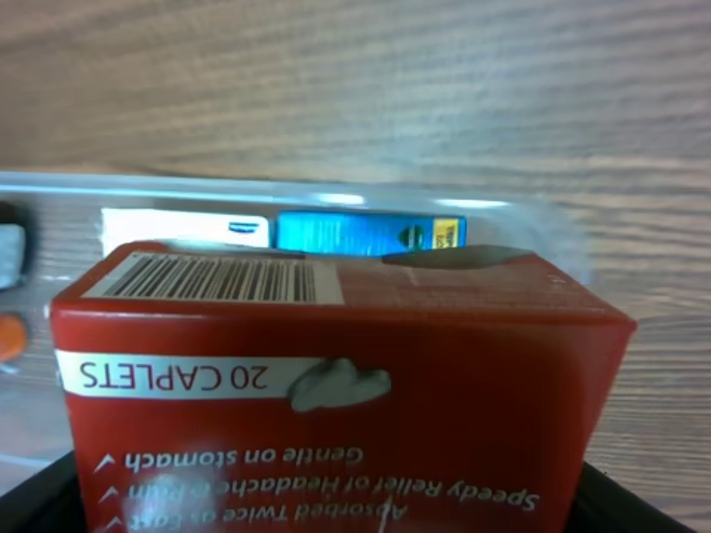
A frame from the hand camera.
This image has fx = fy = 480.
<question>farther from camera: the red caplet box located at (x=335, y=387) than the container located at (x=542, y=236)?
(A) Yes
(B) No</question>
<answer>(B)</answer>
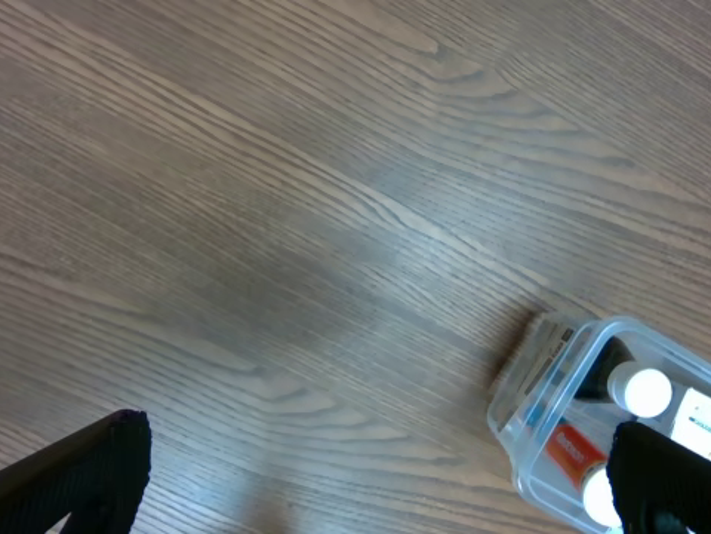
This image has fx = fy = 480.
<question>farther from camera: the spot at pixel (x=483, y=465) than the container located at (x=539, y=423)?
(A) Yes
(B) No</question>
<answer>(A)</answer>
